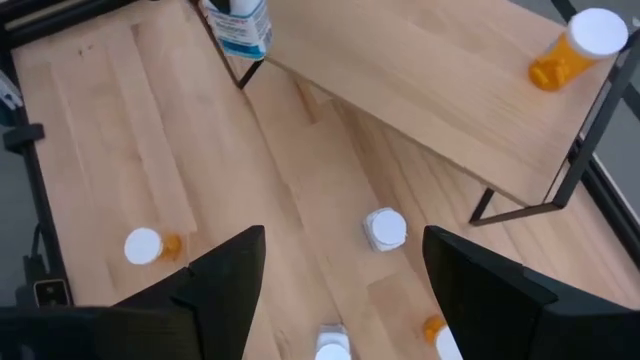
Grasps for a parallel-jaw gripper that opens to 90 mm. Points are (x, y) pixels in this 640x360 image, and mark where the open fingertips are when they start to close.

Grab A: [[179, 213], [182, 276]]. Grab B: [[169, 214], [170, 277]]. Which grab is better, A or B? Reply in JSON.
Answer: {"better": "B", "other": "slips"}

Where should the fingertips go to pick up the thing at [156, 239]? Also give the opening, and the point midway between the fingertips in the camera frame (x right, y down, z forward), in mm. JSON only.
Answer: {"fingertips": [[151, 272], [158, 223]], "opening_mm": 62, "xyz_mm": [-210, 85, 419]}

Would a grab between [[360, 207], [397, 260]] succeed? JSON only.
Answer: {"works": true}

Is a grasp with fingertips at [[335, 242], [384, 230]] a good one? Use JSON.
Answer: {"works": false, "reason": "finger_hits_object"}

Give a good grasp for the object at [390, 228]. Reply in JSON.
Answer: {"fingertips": [[371, 204], [397, 255]]}

